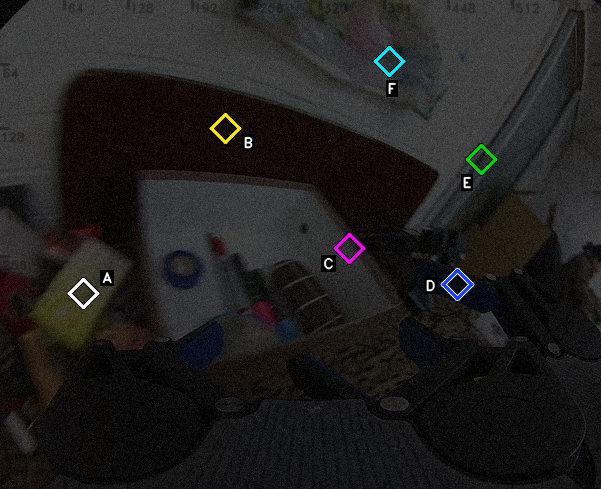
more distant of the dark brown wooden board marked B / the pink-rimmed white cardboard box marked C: the pink-rimmed white cardboard box
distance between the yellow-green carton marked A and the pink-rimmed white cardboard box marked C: 14.9 inches
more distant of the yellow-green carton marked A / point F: point F
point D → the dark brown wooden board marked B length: 13.4 inches
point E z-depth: 35.1 inches
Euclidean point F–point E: 29.3 inches
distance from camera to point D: 6.0 inches
